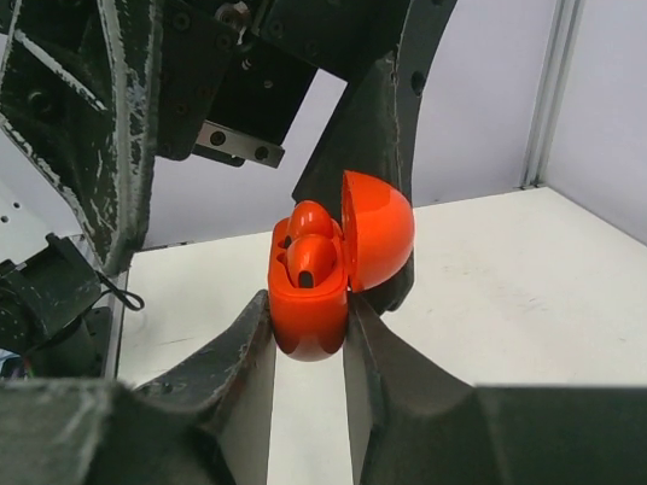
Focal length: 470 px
- deeper object, the point at [121, 141] vs the point at [190, 134]: the point at [190, 134]
- range to the red charging case @ [312, 310]: 11 centimetres
- the point at [99, 180] observed depth: 10 centimetres
- the point at [162, 315] or the point at [46, 349] in front: the point at [46, 349]
- estimated 3D distance, the red charging case @ [312, 310] to the point at [46, 349]: 41 centimetres
- the point at [566, 221] distance from lens: 72 centimetres
- range to the point at [505, 367]: 47 centimetres
